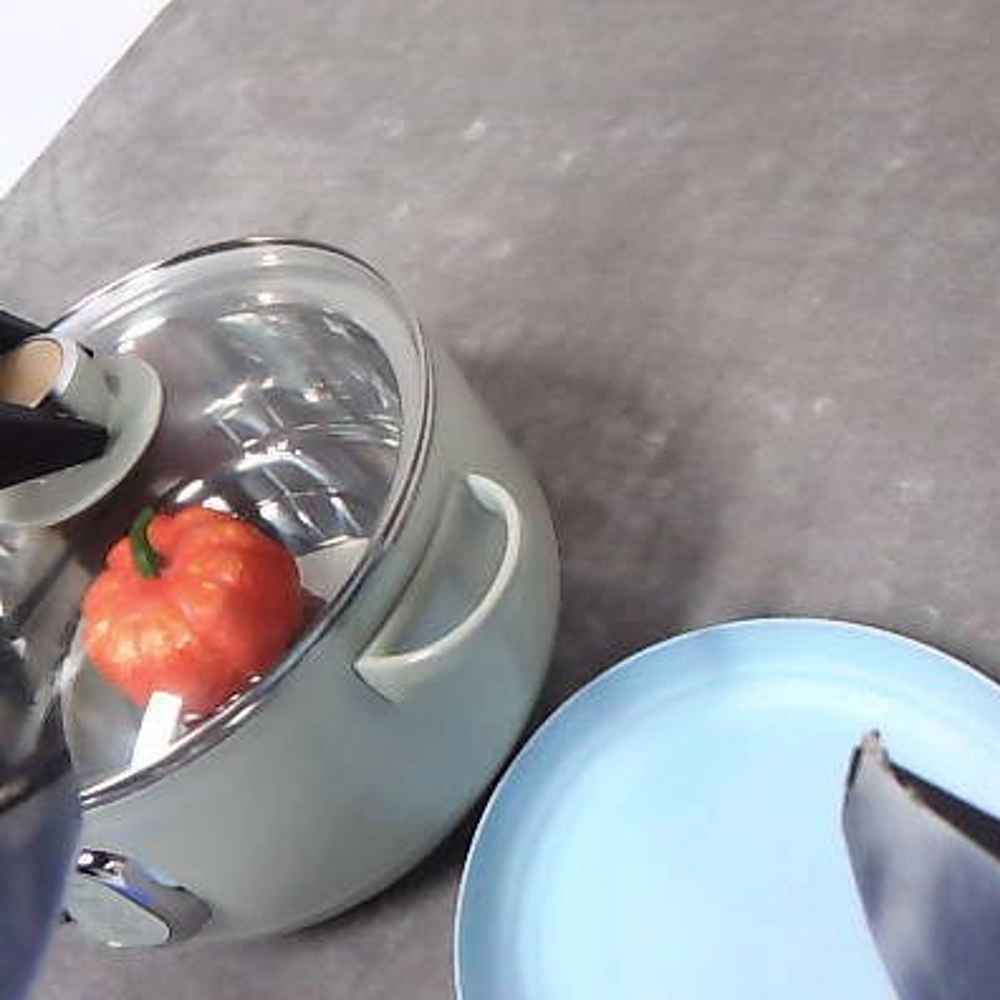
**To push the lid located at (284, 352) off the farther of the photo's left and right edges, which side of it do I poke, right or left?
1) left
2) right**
1)

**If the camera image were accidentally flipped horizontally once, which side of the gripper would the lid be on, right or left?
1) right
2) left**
1)

